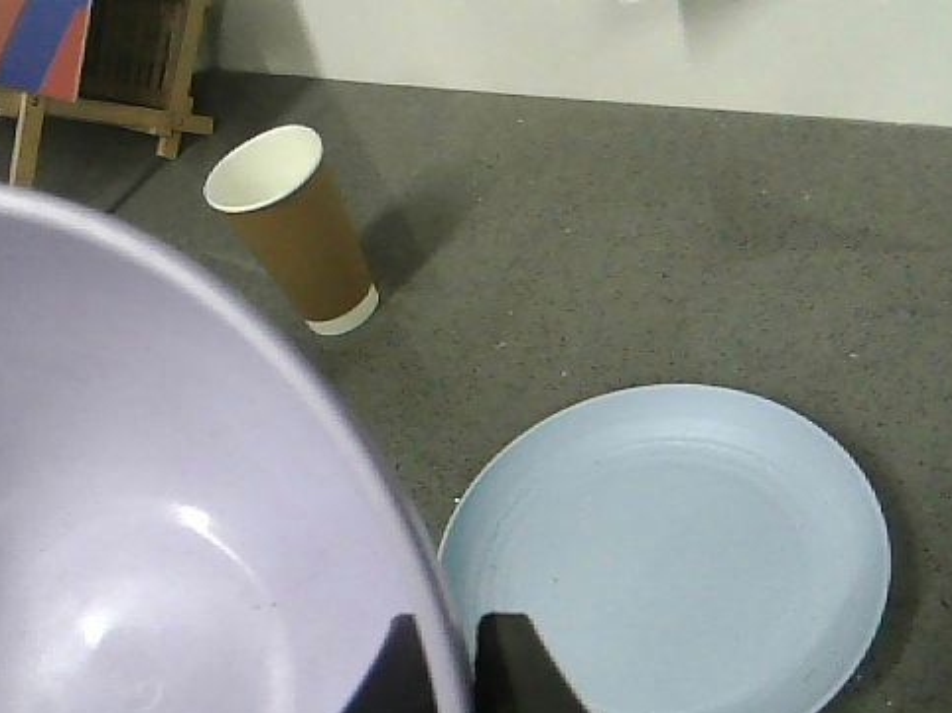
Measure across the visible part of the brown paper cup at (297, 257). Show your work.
Real size ~ 14.7 cm
Edge pixels: (251, 138), (327, 335)
Size in the image = sqrt((327 - 251)**2 + (335 - 138)**2) = 211 px
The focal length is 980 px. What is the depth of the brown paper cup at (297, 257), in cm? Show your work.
Distance from the camera = focal length * real size / size in the image = 980 * 14.7 / 211 = 68.3 cm
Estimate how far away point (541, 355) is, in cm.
64.9
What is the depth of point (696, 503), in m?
0.52
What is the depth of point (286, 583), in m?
0.15
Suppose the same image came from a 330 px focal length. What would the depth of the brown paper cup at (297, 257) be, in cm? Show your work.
Distance from the camera = focal length * real size / size in the image = 330 * 14.7 / 211 = 23.0 cm
